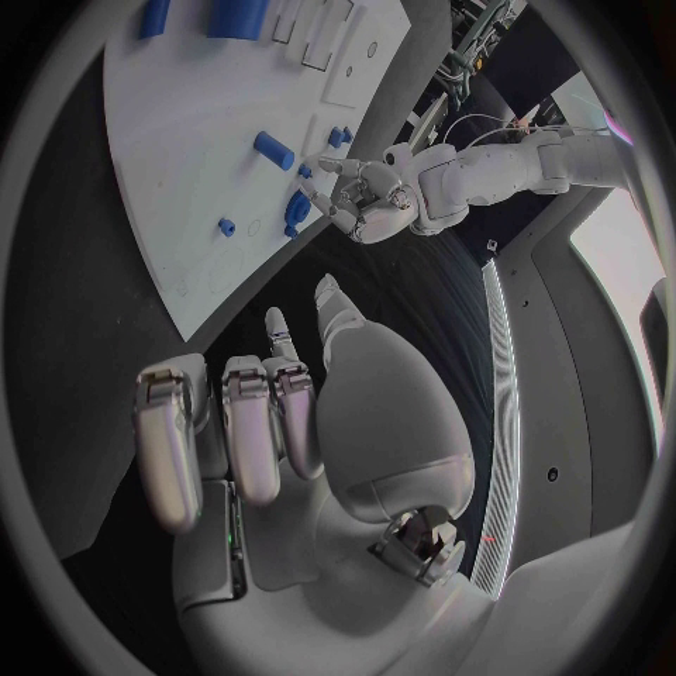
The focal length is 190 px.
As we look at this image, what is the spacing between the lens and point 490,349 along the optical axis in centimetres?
161.4

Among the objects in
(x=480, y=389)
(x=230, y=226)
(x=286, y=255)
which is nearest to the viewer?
(x=230, y=226)

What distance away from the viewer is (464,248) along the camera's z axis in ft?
7.681

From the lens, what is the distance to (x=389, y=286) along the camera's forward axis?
3.564 ft

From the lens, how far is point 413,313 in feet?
3.665

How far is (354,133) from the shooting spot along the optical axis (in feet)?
0.913

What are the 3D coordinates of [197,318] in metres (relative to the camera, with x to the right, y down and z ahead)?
(-0.191, -0.021, 0.230)

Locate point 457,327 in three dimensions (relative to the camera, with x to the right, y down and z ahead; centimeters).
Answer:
(101.8, -6.6, 135.5)

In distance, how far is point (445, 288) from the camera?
1483 mm

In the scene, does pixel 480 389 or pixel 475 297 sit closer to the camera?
pixel 480 389

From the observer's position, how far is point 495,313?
1.916m

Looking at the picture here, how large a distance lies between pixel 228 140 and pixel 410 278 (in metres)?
1.313

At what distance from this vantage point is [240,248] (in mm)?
230

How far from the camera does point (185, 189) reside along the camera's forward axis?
9.9cm

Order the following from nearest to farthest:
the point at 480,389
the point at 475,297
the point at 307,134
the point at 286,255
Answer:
the point at 307,134, the point at 286,255, the point at 480,389, the point at 475,297

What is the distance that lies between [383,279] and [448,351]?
62.4cm

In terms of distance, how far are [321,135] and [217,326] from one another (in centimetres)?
30.3

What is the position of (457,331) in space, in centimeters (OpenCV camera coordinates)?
(100.0, -3.8, 133.2)

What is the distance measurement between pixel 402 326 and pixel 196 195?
104.0 centimetres

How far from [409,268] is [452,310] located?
1.738 ft

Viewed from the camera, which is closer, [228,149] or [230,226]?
[228,149]

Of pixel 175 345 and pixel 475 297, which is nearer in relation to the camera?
pixel 175 345

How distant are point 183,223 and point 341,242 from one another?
3.225 ft
